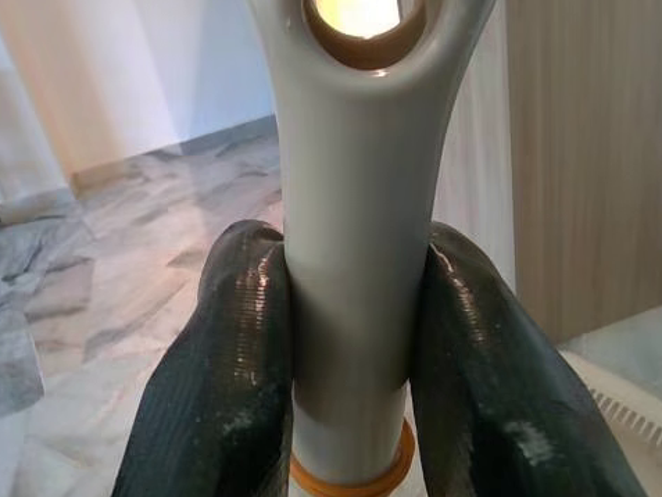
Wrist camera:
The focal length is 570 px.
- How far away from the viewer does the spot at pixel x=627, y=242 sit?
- 107.0 centimetres
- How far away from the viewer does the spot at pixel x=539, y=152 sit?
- 91.4 centimetres
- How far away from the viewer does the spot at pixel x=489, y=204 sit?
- 104.2 centimetres
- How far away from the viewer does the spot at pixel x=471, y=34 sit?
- 7.0 centimetres
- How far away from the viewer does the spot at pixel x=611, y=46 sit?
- 86.3 centimetres
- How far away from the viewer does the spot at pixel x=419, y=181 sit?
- 7.3 centimetres
